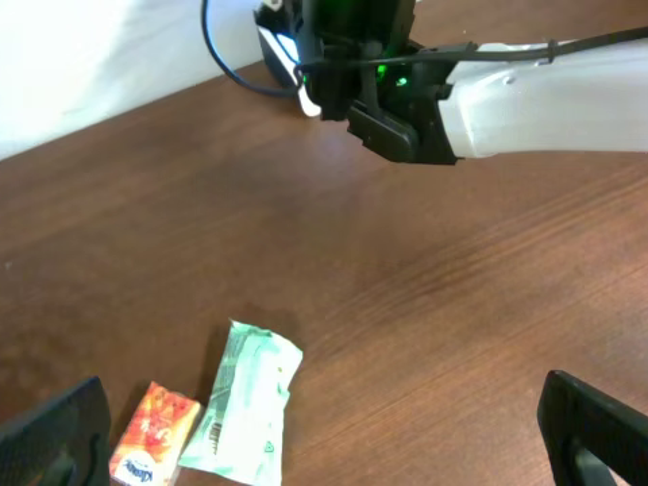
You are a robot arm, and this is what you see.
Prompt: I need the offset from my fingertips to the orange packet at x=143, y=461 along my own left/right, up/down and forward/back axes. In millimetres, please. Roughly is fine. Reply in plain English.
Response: To get to the orange packet at x=143, y=461: 142 millimetres left, 229 millimetres down and 159 millimetres forward.

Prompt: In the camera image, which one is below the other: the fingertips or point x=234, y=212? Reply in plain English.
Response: In the camera image, the fingertips are below point x=234, y=212.

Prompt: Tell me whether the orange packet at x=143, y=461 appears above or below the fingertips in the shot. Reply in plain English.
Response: The orange packet at x=143, y=461 appears below the fingertips in the shot.

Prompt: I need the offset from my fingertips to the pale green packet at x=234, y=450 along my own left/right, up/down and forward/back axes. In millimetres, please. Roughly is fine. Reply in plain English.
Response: To get to the pale green packet at x=234, y=450: 71 millimetres left, 220 millimetres down and 162 millimetres forward.

